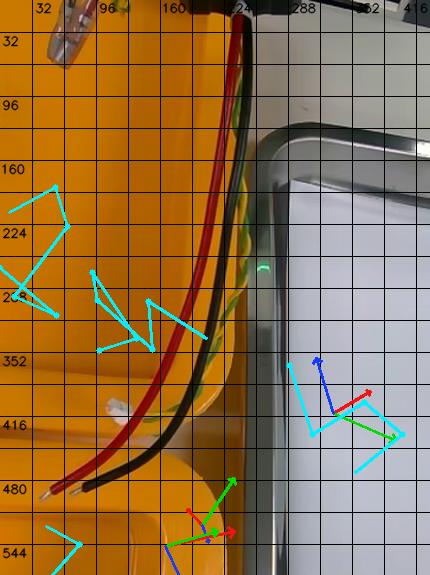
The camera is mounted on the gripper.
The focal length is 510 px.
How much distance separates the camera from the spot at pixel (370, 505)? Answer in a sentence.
The spot at pixel (370, 505) has a depth from the camera of 20.5 centimeters.

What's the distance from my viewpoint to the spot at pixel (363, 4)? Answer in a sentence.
The spot at pixel (363, 4) is at a depth of 57.4 centimeters.

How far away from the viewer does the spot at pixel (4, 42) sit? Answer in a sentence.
As far as I can tell, the spot at pixel (4, 42) is 25.7 centimeters from the camera.

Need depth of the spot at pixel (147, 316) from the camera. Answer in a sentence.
The range from the camera to the spot at pixel (147, 316) is 22.0 centimeters.

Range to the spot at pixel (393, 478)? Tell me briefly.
The spot at pixel (393, 478) sits 21.1 centimeters from the camera.

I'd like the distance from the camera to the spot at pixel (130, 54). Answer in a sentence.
Seen from the camera, the spot at pixel (130, 54) lies at a depth of 27.1 centimeters.

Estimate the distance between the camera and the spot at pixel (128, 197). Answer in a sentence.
The spot at pixel (128, 197) has a depth from the camera of 23.8 centimeters.

